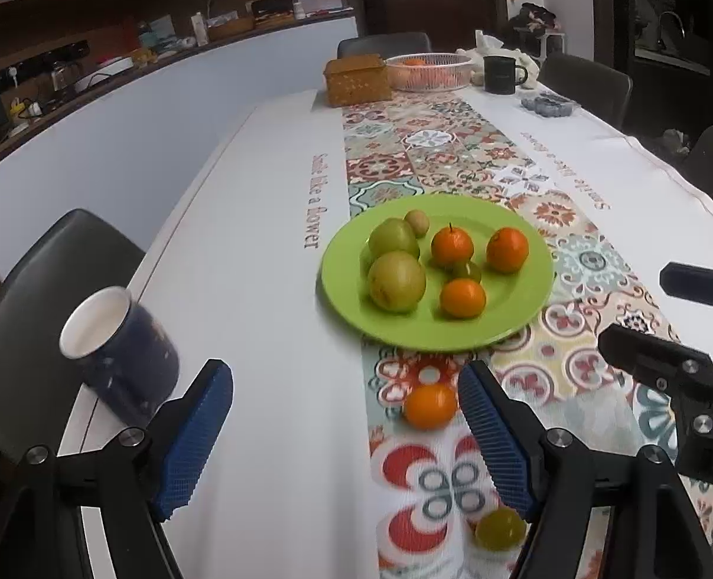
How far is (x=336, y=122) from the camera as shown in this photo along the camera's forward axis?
2.414 ft

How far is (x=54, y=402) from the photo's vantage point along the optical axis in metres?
0.280

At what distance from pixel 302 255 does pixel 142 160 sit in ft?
3.733

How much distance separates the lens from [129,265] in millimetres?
461

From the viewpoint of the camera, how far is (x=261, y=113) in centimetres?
92.2

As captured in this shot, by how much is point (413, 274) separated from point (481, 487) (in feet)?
0.552

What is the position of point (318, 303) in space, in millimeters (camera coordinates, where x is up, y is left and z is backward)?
(-13, 36, -341)

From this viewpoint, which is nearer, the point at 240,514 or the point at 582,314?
the point at 240,514

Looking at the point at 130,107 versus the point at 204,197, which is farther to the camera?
the point at 130,107

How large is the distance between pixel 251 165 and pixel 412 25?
1984mm

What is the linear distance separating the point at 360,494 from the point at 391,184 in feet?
1.297

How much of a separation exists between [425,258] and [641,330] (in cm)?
22.6

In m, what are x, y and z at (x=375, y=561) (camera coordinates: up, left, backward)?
(-0.164, -0.013, -0.174)

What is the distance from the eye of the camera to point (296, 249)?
1.341ft

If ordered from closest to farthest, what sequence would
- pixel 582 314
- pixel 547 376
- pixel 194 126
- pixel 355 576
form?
pixel 355 576
pixel 547 376
pixel 582 314
pixel 194 126

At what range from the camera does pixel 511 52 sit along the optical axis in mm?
823

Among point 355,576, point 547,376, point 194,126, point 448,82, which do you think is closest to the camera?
point 355,576

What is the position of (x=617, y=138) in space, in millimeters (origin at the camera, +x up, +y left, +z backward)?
(286, -518, -532)

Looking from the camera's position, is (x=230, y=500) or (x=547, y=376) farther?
(x=547, y=376)

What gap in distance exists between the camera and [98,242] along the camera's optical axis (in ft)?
1.400

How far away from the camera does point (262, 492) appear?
0.215m

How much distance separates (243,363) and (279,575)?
0.593 ft

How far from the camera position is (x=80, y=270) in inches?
15.14
